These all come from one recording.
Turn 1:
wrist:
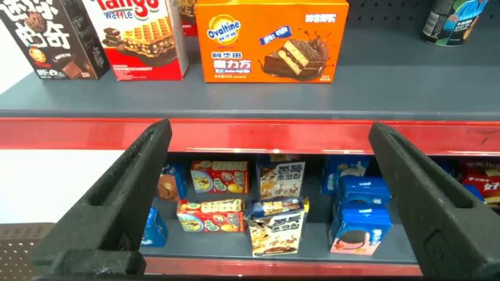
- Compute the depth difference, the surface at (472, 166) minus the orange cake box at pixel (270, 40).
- Around 31.9 cm, I think.
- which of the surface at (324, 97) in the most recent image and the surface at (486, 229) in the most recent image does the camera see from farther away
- The surface at (324, 97) in the most recent image, it's more distant.
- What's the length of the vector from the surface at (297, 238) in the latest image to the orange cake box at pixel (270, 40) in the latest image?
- I'd say 41.0 cm.
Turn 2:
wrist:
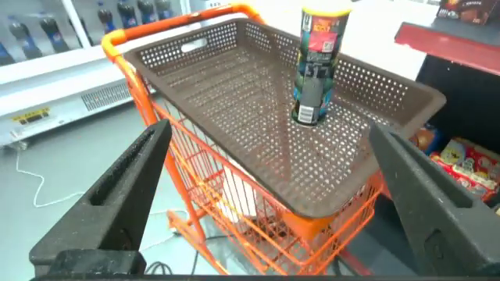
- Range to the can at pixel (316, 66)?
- It's roughly 41.1 cm from the lens.
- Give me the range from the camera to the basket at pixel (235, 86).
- 60.2 cm from the camera.
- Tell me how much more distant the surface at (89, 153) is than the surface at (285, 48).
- Looks like 78.2 cm.
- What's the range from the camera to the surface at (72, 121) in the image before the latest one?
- Somewhere near 29.0 cm.
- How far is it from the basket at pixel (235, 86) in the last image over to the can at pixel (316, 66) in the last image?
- About 23.9 cm apart.
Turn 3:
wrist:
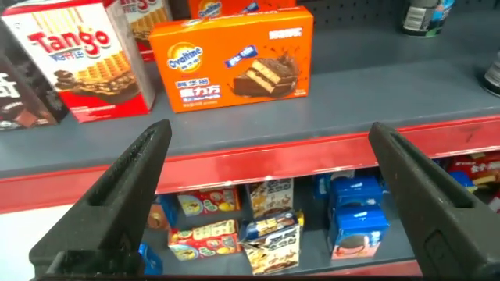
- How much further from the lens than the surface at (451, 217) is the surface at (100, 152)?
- About 21.2 cm further away.
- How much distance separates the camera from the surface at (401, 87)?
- Estimated at 33.2 cm.
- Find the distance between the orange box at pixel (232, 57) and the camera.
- The depth is 28.4 cm.
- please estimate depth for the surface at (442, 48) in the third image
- 40.5 cm.
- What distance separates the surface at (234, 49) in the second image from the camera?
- Somewhere near 71.5 cm.
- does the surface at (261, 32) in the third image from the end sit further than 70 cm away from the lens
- No.
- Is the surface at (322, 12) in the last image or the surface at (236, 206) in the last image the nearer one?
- Should be the surface at (322, 12) in the last image.
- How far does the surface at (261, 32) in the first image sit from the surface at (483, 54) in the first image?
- Around 37.9 cm.
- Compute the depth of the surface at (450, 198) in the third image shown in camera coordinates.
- Looks like 8.0 cm.
